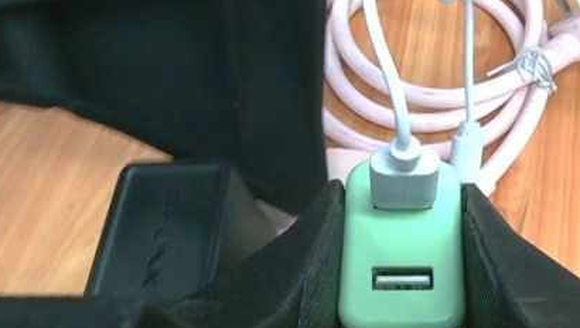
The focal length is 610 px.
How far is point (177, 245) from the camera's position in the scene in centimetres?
13.0

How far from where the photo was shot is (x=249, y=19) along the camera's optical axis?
142mm

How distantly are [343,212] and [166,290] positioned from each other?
3.7 centimetres

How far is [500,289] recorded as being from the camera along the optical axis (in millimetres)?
81

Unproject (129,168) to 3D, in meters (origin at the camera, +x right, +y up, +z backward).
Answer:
(-0.034, -0.001, -0.142)

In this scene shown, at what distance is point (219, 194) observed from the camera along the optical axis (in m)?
0.14

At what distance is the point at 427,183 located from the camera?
12.0cm

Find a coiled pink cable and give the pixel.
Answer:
[437,54]

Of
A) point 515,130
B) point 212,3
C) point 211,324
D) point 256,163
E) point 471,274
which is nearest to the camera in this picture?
point 211,324

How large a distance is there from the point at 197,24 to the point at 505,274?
84mm

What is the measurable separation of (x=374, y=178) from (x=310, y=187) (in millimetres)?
51

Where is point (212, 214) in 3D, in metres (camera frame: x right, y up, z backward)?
(-0.015, -0.010, -0.132)

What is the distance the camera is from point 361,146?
0.721 ft

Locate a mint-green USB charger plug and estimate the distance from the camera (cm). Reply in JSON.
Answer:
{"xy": [401, 266], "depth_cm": 12.0}

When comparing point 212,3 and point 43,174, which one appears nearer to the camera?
point 212,3

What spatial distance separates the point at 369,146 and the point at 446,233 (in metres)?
0.10

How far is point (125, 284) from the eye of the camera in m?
0.13

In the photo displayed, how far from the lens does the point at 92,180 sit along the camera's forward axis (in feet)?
0.77

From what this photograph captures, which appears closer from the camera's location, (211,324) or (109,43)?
(211,324)
